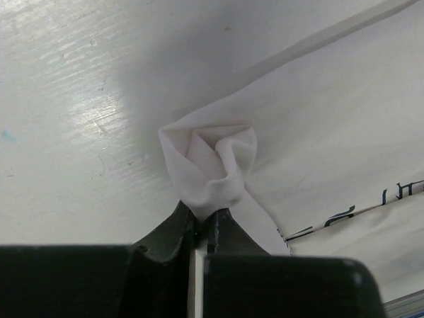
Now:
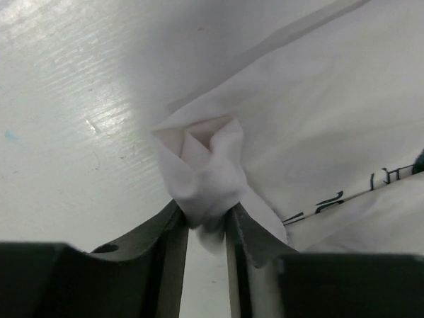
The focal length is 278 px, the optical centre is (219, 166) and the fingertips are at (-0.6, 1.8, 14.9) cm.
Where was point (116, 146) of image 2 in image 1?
[124, 152]
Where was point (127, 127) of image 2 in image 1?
[137, 132]
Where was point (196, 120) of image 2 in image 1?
[209, 122]
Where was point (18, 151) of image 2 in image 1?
[15, 153]
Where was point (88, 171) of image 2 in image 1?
[92, 176]
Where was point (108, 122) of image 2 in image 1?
[118, 125]
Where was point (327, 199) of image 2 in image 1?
[338, 213]
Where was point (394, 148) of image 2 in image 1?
[410, 163]
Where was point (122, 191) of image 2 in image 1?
[127, 199]
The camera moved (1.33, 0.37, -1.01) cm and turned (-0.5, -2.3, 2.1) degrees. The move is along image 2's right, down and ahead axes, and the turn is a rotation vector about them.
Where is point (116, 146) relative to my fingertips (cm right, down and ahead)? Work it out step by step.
Match in image 1: (124, 152)
Lens distortion: small
With the camera's turn undone = (124, 152) rotated by (0.5, 2.3, -2.1) degrees = (136, 153)
Disparity in x = 136 - 116 = 20 px
Pixels from centre = 136 - 219 = -83 px
Depth = (focal length · move right - pixels from centre · move ahead) / disparity = (278 · 1.33 - (-83) · (-1.01)) / 20 = (369.74 - 83.83) / 20 = 285.91 / 20 = 14.3 cm
Right of the camera = (x - centre x) · depth / focal length = (116 - 219) · 14.3 / 278 = -5.3 cm
Down from the camera = (y - centre y) · depth / focal length = (146 - 166) · 14.3 / 278 = -1.0 cm
Offset = (right, down, depth) - fingertips = (-5.3, -1.0, 14.3) - (-0.6, 1.8, 14.9) = (-4.7, -2.8, -0.6) cm
Between the fingers? no
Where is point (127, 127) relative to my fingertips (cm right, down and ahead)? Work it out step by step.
Match in image 1: (137, 132)
Lens distortion: small
With the camera's turn undone = (137, 132) rotated by (0.5, 2.3, -2.1) degrees = (148, 133)
Disparity in x = 148 - 127 = 21 px
Pixels from centre = 148 - 219 = -71 px
Depth = (focal length · move right - pixels from centre · move ahead) / disparity = (278 · 1.33 - (-71) · (-1.01)) / 21 = (369.74 - 71.71) / 21 = 298.03 / 21 = 14.2 cm
Right of the camera = (x - centre x) · depth / focal length = (127 - 219) · 14.2 / 278 = -4.7 cm
Down from the camera = (y - centre y) · depth / focal length = (127 - 166) · 14.2 / 278 = -2.0 cm
Offset = (right, down, depth) - fingertips = (-4.7, -2.0, 14.2) - (-0.6, 1.8, 14.9) = (-4.1, -3.8, -0.7) cm
Between the fingers? no
